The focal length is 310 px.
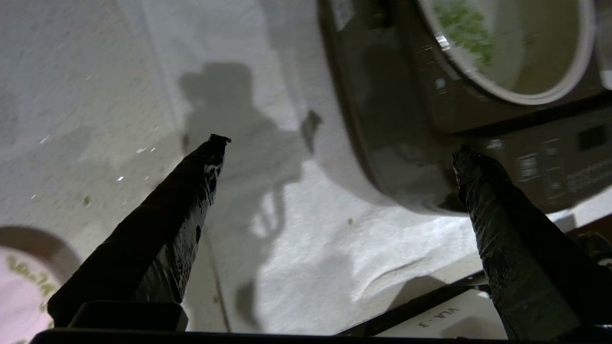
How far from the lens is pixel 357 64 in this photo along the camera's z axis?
33.2 centimetres

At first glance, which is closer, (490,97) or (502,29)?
(490,97)

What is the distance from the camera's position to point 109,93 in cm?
32.3

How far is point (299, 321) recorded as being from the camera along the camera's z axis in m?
0.38

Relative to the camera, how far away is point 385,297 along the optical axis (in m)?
0.41

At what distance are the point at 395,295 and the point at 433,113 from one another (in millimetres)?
271

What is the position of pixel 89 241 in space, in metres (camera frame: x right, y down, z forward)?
(-0.209, 0.065, 0.306)

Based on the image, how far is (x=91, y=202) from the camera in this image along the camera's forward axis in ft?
1.01

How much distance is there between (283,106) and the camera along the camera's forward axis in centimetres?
39.2

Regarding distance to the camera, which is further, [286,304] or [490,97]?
[286,304]

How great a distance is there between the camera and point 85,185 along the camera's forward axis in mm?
309

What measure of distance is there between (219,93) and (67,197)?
18.5cm

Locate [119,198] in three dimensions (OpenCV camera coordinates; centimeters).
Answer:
(-18.7, 2.3, 31.9)

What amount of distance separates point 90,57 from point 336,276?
1.207ft

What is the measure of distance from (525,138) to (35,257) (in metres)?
0.44

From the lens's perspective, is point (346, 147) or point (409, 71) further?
point (346, 147)

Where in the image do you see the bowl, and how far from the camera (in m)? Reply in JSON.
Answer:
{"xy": [18, 287], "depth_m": 0.280}

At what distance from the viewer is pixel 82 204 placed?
30.6 cm
